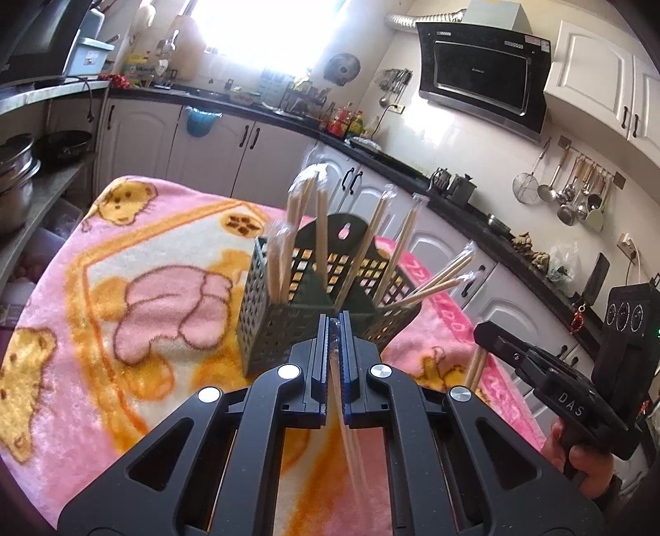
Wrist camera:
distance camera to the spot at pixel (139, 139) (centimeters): 87.9
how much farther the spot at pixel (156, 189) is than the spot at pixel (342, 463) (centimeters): 24.0
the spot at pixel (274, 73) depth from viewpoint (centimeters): 145.7
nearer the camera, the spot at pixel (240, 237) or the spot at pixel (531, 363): spot at pixel (531, 363)
